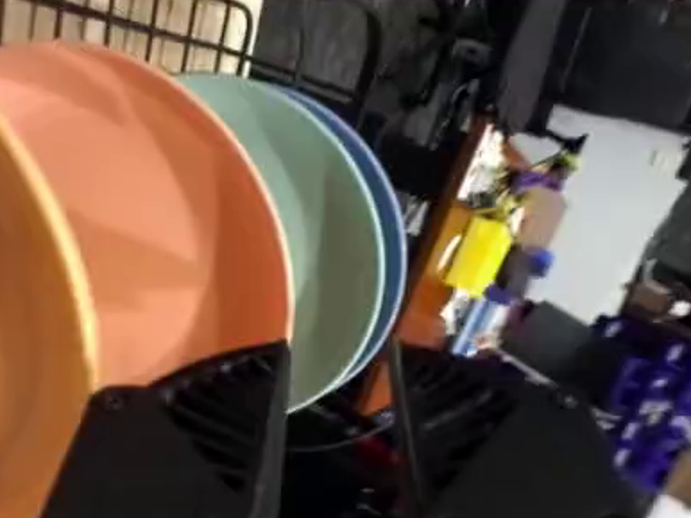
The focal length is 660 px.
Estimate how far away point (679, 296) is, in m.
4.310
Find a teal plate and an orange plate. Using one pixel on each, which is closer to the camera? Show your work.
Teal plate: pixel (310, 171), depth: about 32.2 cm
Orange plate: pixel (142, 162), depth: about 24.7 cm
Depths: 24.7 < 32.2
Closer: orange plate
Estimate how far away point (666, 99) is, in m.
3.305
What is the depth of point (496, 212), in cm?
171.0
